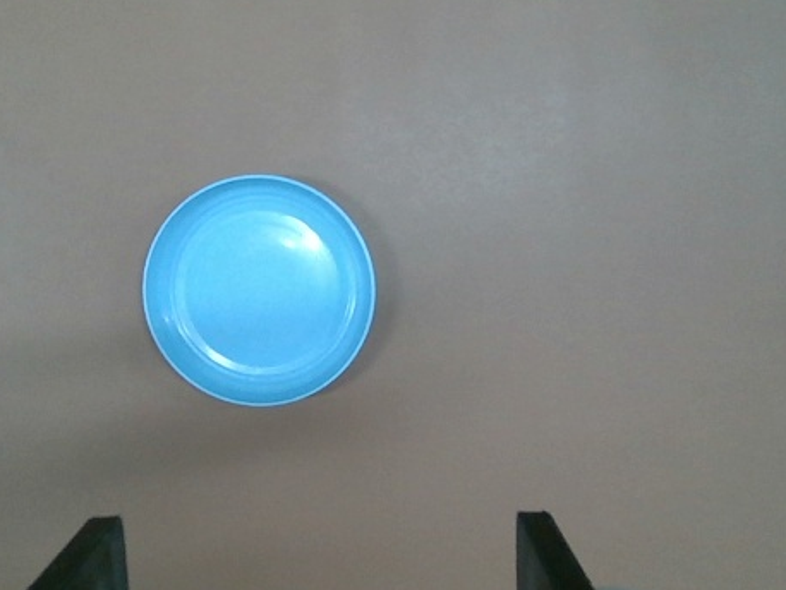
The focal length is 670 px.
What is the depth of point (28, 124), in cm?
57.6
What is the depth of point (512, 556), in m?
0.609
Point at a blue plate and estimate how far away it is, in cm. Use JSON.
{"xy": [258, 278], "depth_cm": 58.0}
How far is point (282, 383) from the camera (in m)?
0.581
